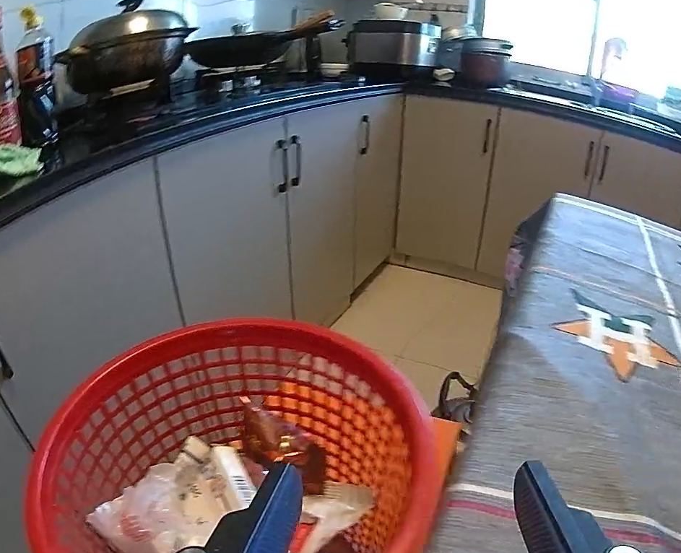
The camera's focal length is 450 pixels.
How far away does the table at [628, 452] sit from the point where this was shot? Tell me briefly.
In camera coordinates, the table at [628, 452] has a depth of 178 millimetres.
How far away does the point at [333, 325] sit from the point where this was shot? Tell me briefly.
In camera coordinates, the point at [333, 325] has a depth of 1535 millimetres.
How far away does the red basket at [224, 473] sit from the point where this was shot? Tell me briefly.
In camera coordinates, the red basket at [224, 473] has a depth of 236 millimetres.
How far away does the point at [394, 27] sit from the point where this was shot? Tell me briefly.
In camera coordinates, the point at [394, 27] has a depth of 1460 millimetres.
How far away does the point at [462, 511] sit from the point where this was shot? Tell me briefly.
In camera coordinates, the point at [462, 511] has a depth of 159 millimetres.
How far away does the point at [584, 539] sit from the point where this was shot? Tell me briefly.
In camera coordinates, the point at [584, 539] has a depth of 66 millimetres.
